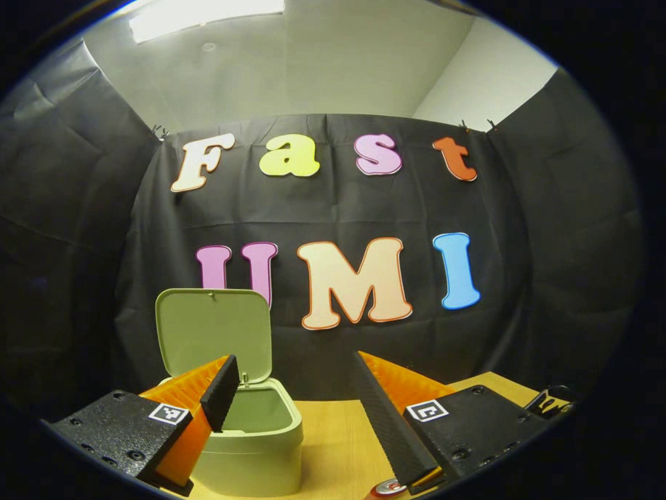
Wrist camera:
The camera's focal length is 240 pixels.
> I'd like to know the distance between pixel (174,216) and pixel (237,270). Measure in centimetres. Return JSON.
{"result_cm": 36.7}
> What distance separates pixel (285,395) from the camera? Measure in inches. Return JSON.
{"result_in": 11.3}
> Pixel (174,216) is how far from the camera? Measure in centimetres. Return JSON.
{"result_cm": 72.4}
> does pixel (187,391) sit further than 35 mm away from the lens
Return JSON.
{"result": true}
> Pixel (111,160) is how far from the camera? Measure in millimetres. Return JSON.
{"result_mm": 483}
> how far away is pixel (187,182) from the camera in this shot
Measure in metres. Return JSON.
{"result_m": 0.753}
